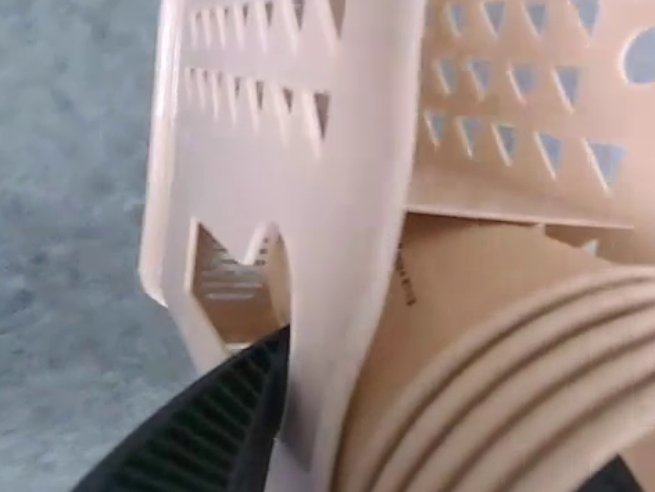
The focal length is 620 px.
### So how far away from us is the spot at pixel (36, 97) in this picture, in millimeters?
239 mm

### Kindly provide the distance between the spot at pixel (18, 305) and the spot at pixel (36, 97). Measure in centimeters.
8.1 cm

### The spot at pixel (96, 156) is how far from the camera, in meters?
0.253 m

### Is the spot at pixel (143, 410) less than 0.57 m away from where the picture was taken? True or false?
true

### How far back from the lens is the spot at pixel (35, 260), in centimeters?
25.3 cm

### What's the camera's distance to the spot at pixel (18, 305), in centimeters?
25.4 cm

